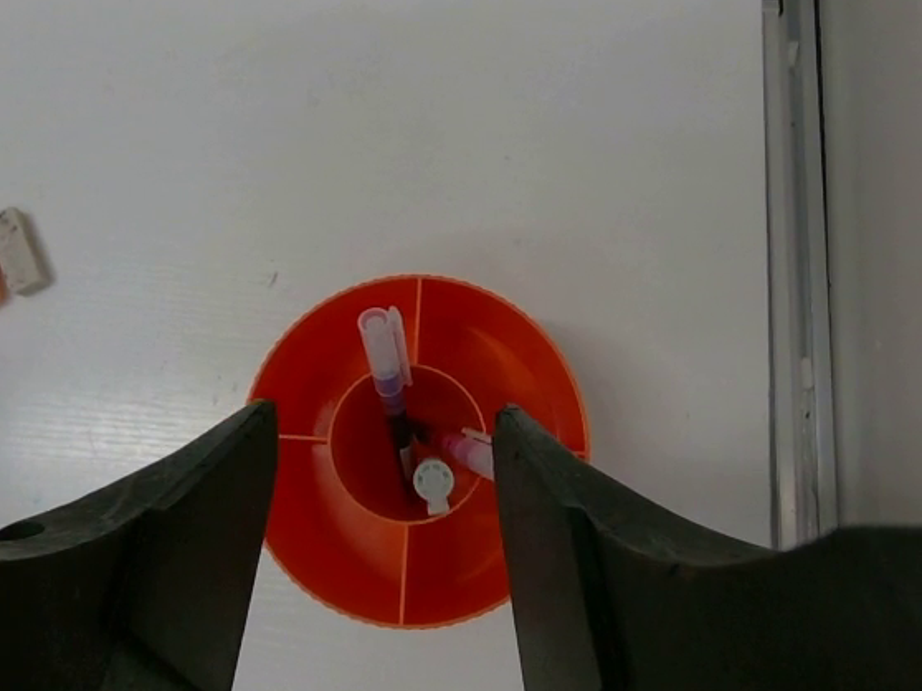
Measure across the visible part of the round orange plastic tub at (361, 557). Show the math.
Real size ≈ 14.9 cm
Edge pixels: (318, 599), (492, 293)
Size in pixels = sqrt((492 - 318)^2 + (599 - 293)^2) = 352 px
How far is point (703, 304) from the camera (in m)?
0.373
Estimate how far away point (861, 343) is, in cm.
37.9
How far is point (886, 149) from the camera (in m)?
0.371
